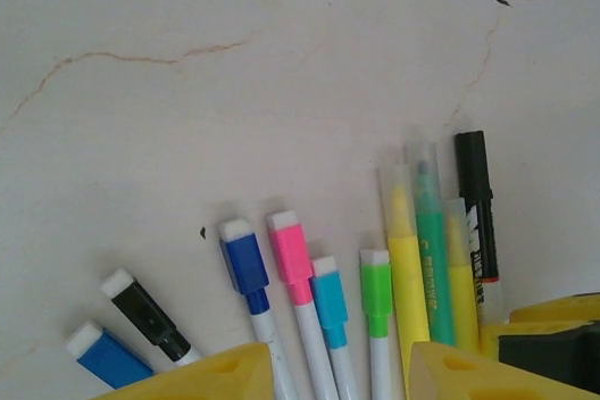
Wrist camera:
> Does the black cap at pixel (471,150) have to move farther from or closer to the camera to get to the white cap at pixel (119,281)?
Closer
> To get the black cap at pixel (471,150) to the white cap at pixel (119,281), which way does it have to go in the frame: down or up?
Down
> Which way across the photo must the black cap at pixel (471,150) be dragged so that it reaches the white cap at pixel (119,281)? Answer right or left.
Left
